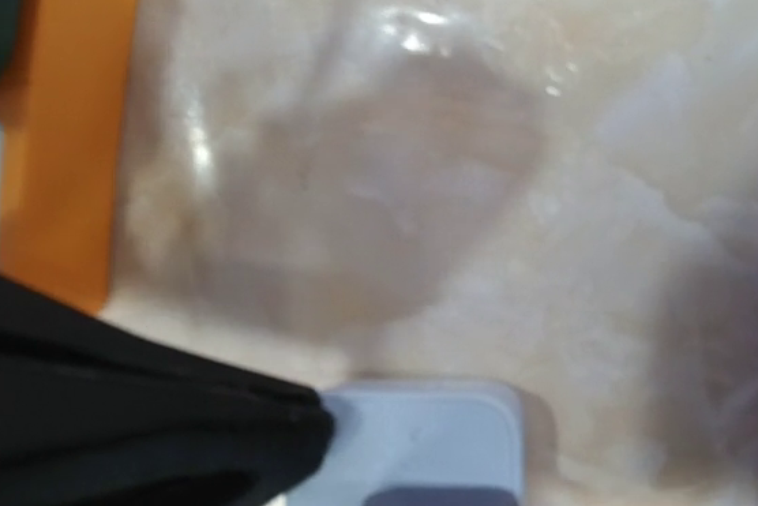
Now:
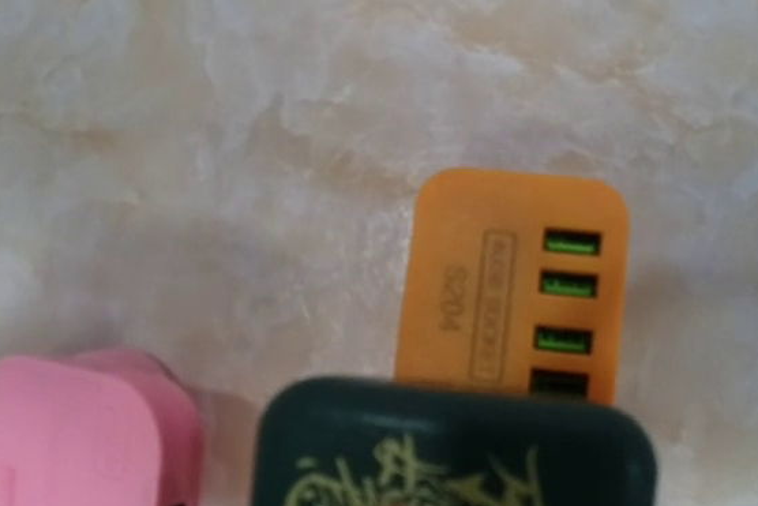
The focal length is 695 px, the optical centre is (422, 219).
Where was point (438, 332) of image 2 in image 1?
out of view
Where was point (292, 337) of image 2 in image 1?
out of view
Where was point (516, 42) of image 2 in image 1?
out of view
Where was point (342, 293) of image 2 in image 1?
out of view
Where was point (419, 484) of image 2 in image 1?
out of view
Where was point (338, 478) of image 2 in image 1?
out of view
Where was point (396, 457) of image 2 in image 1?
out of view
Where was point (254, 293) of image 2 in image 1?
out of view
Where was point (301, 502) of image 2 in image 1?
out of view
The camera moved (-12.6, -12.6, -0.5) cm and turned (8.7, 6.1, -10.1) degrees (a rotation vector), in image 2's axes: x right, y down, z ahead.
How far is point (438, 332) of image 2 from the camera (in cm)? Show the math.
Same point in image 1: out of view, so can't triangulate
Depth by eye ≈ 15.2 cm
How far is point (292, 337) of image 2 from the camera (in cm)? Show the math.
Same point in image 1: out of view, so can't triangulate
Depth by eye ≈ 18.7 cm
